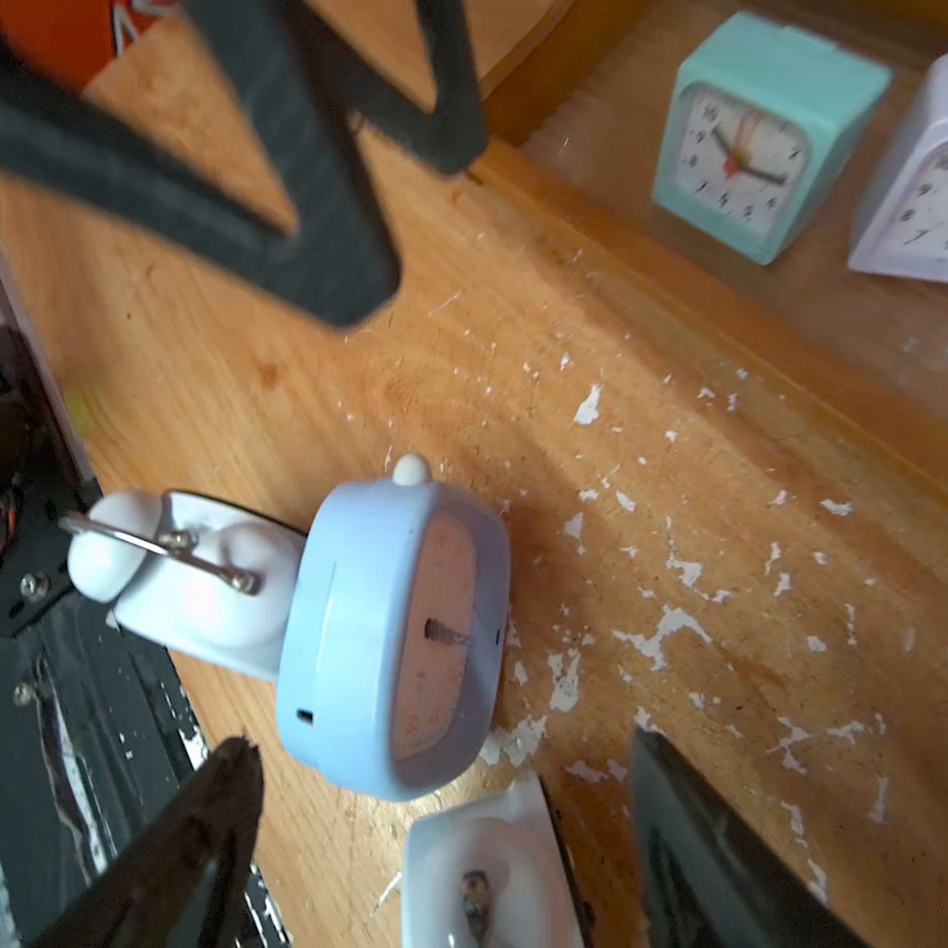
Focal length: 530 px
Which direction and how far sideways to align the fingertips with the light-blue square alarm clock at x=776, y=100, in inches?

4.3 to the right

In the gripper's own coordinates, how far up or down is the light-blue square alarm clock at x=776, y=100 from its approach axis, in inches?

4.3 up

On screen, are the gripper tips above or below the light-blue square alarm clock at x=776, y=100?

below

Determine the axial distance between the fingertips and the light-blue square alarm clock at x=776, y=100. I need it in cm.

14.5

